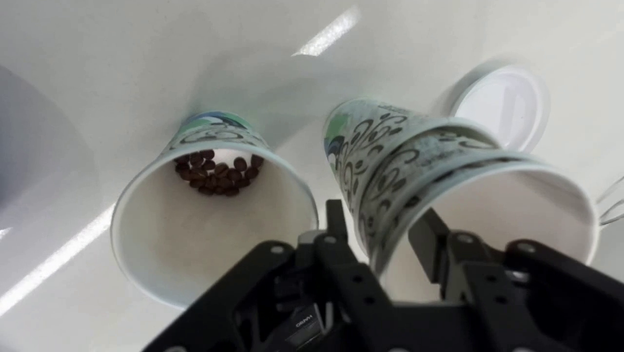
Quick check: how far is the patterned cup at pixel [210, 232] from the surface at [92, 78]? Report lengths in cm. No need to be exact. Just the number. 12
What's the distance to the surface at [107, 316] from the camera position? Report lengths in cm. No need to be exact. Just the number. 30
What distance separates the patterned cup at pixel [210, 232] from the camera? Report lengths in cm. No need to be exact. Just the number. 22
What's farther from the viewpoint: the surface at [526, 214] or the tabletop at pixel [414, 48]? tabletop at pixel [414, 48]
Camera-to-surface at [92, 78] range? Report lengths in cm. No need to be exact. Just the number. 22
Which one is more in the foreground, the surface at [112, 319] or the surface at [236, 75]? surface at [236, 75]
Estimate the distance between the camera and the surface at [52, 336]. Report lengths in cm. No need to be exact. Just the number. 29
